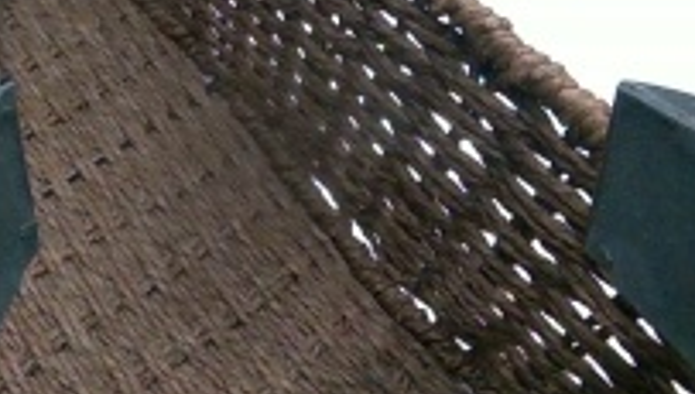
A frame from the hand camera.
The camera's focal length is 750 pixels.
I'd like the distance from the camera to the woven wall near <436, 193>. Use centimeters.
21.1 cm

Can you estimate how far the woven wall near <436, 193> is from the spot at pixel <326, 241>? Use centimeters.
6.3 cm

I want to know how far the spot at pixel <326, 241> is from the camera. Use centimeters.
26.3 cm

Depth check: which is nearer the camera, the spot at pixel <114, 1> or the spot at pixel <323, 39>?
The spot at pixel <323, 39>

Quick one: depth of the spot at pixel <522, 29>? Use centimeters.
34.6 cm

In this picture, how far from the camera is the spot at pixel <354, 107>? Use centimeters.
22.1 cm

